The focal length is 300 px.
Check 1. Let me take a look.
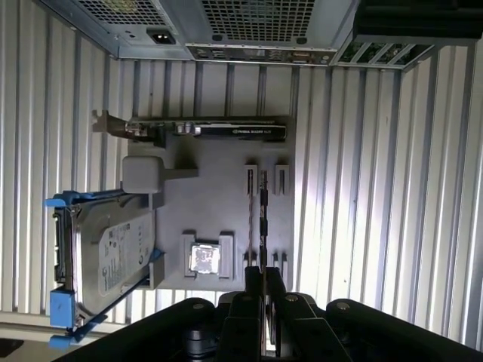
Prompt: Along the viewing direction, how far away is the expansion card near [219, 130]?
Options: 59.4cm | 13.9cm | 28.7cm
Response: 28.7cm

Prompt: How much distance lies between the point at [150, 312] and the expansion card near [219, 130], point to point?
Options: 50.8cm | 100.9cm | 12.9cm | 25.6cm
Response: 25.6cm

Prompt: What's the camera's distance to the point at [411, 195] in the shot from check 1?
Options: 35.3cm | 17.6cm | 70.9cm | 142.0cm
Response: 35.3cm

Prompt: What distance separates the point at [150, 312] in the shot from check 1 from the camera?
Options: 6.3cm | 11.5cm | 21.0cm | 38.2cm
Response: 38.2cm

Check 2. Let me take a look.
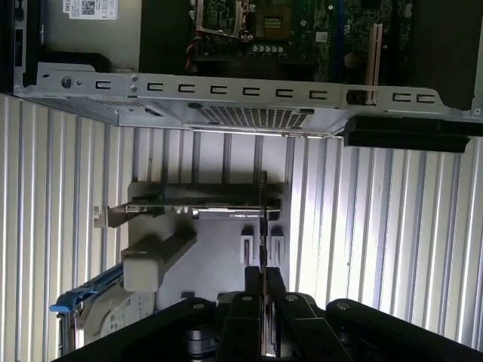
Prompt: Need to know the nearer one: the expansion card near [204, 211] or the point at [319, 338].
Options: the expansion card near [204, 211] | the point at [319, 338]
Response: the point at [319, 338]

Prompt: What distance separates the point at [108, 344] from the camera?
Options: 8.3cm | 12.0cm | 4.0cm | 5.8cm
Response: 8.3cm

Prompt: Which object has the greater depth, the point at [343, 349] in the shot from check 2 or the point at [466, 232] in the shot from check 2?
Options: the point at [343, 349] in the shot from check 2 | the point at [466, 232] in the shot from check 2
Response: the point at [466, 232] in the shot from check 2

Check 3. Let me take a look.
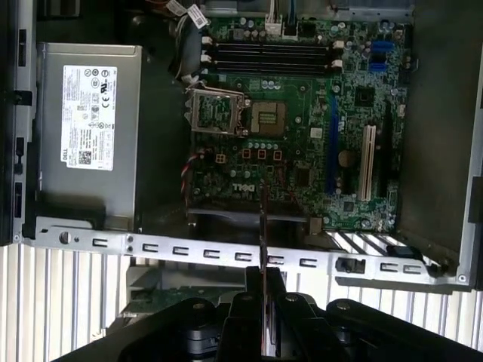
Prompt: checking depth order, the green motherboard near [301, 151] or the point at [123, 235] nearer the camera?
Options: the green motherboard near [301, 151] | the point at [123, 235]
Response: the point at [123, 235]

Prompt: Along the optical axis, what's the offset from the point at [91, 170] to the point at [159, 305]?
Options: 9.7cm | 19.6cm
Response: 9.7cm

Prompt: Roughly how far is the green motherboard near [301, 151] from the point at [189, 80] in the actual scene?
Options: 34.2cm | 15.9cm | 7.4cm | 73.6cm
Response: 15.9cm

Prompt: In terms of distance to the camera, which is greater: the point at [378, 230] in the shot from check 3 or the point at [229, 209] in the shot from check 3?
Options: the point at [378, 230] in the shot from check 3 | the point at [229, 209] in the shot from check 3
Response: the point at [378, 230] in the shot from check 3

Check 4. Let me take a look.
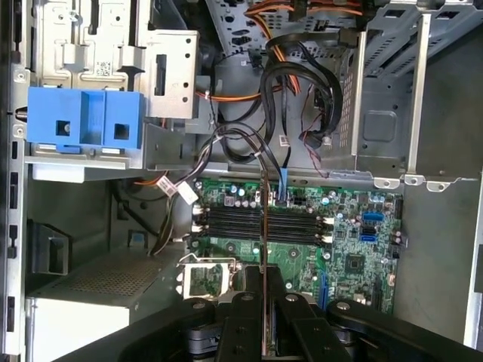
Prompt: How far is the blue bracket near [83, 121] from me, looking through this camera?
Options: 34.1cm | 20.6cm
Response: 20.6cm

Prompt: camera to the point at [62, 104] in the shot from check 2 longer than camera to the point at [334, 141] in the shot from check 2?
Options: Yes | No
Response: No

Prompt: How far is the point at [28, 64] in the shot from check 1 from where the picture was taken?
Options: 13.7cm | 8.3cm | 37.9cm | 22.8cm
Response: 37.9cm

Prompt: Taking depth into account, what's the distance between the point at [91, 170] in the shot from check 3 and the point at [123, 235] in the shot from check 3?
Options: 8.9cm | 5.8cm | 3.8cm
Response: 5.8cm

